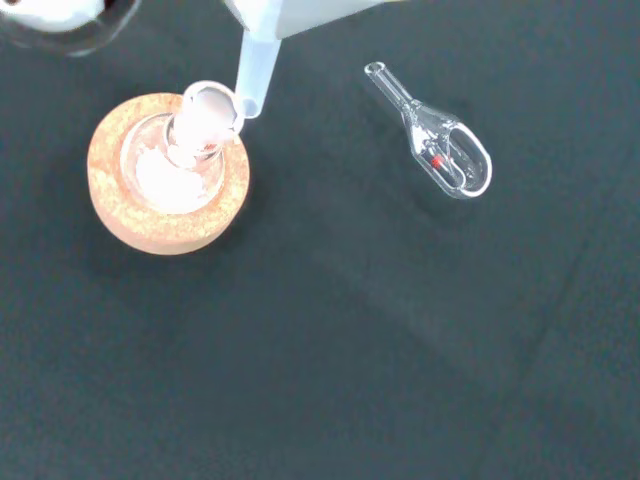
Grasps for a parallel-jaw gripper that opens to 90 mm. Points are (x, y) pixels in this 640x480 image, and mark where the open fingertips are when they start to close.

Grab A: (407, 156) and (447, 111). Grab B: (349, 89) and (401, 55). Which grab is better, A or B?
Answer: A

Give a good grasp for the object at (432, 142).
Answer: [[385, 146], [475, 120]]

